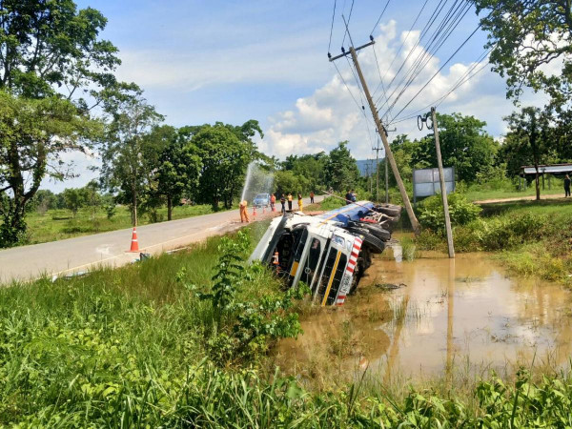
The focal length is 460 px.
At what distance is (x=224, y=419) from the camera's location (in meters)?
3.34

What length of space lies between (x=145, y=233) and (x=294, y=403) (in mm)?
19184

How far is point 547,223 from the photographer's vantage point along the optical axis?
15925 millimetres

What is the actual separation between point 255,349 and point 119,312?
1.96 meters

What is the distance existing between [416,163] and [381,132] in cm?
3432

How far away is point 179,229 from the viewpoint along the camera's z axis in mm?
22961

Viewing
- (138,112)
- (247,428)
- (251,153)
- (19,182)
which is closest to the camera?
(247,428)

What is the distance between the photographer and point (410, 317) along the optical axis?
9018 millimetres

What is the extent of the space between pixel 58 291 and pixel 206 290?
218cm

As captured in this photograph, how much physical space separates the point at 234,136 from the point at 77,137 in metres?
32.6

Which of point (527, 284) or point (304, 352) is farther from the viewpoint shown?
point (527, 284)

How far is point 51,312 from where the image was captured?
6166 mm

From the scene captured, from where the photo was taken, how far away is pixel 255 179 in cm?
5657

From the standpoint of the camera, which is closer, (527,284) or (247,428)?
(247,428)

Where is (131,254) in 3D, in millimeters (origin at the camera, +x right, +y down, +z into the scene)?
(-4636, 1187, 13984)

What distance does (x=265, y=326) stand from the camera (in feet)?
21.0

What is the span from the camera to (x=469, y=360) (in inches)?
246

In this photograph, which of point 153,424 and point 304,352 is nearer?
point 153,424

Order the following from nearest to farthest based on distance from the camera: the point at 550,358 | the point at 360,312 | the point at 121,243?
the point at 550,358 < the point at 360,312 < the point at 121,243

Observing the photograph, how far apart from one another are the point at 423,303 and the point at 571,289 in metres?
3.30

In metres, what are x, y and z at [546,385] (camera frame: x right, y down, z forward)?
(2.01, 1.32, 3.47)

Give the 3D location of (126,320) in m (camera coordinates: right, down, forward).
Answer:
(-2.12, 1.41, 6.19)

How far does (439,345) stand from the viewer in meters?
7.41
